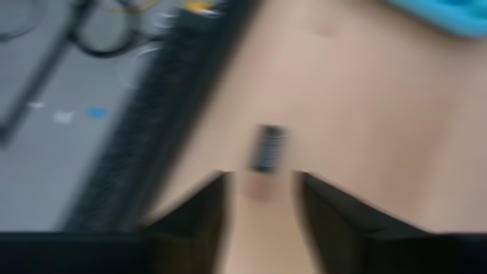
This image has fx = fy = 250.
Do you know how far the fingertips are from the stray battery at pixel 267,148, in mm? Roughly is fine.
43
